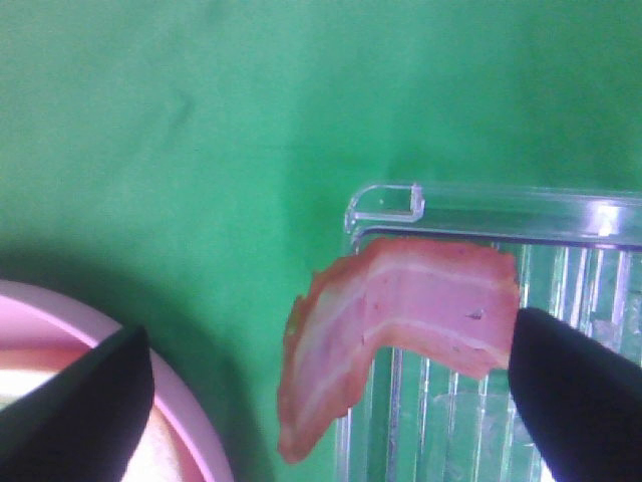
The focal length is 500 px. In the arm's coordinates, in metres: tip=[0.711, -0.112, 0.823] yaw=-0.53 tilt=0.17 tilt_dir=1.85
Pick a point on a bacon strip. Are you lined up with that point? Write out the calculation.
Bacon strip: at (439, 300)
Where the gripper would land: (321, 353)
Error right in the picture ~ 0.038 m
Error up in the picture ~ -0.014 m, after correcting for the viewing angle (in raw pixels, the point is above the landing spot)
Picture right, in the arm's axes = (cos(yaw), sin(yaw)) = (cos(-0.53), sin(-0.53)) = (0.863, -0.506)
Picture up, in the arm's axes = (-sin(yaw), cos(yaw)) = (0.506, 0.863)
Move = error right * picture right + error up * picture up = 0.038 * (0.863, -0.506) + (-0.014) * (0.506, 0.863) = (0.026, -0.031) m
New position = tip + move = (0.711, -0.112) + (0.026, -0.031) = (0.737, -0.143) m
Length of the move = sqrt(0.026**2 + (-0.031)**2) = 0.040 m
Lined up (within 0.02 m)? 0.040 >= 0.02, so no
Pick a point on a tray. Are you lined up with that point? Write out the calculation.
Tray: at (426, 422)
Where the gripper would land: (321, 353)
Error right in the picture ~ 0.037 m
Error up in the picture ~ -0.071 m
Picture right, in the arm's axes = (cos(yaw), sin(yaw)) = (cos(-0.53), sin(-0.53)) = (0.863, -0.506)
Picture up, in the arm's axes = (-sin(yaw), cos(yaw)) = (0.506, 0.863)
Move = error right * picture right + error up * picture up = 0.037 * (0.863, -0.506) + (-0.071) * (0.506, 0.863) = (-0.004, -0.080) m
New position = tip + move = (0.711, -0.112) + (-0.004, -0.080) = (0.707, -0.192) m
Length of the move = sqrt((-0.004)**2 + (-0.080)**2) = 0.080 m
Lined up (within 0.02 m)? 0.080 >= 0.02, so no
